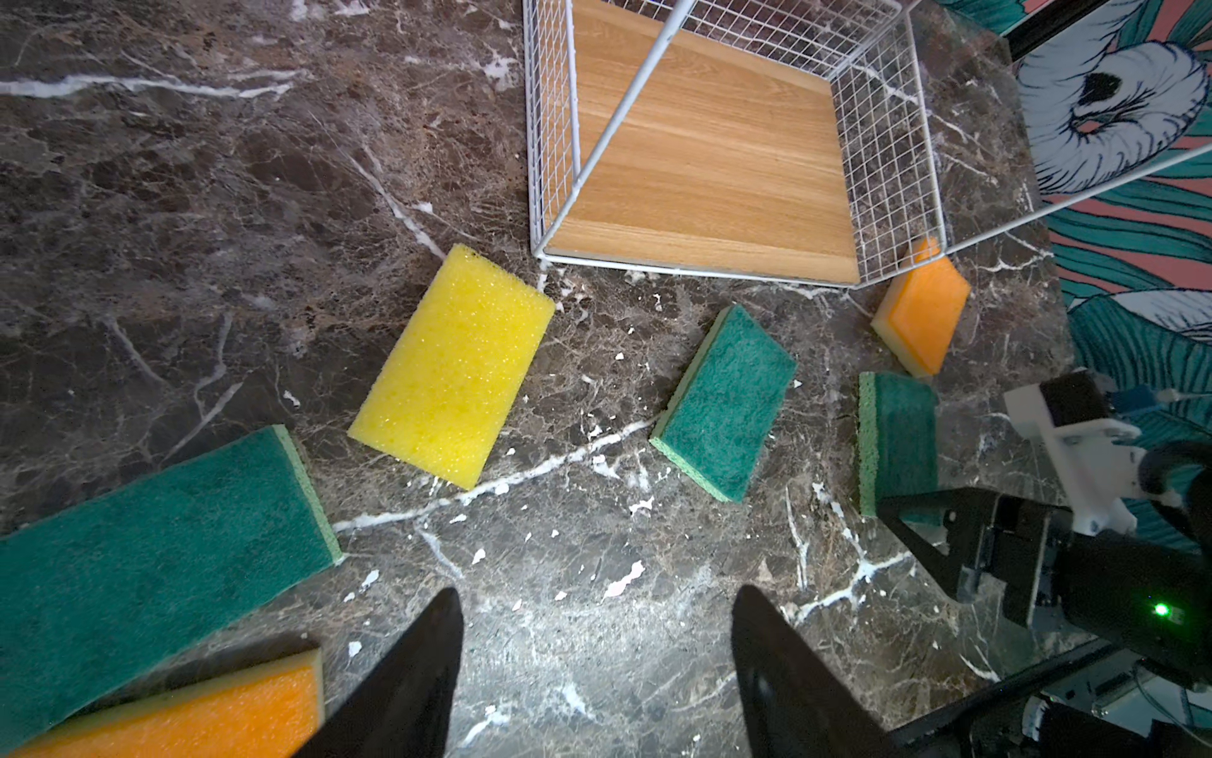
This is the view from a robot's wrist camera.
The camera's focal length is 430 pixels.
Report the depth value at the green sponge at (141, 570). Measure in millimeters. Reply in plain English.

The range from the camera to the green sponge at (141, 570) is 177 millimeters.

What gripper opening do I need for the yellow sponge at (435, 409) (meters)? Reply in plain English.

The breadth of the yellow sponge at (435, 409) is about 0.068 meters.

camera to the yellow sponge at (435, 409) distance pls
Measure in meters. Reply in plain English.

In this image, the depth of the yellow sponge at (435, 409) is roughly 0.228 meters.

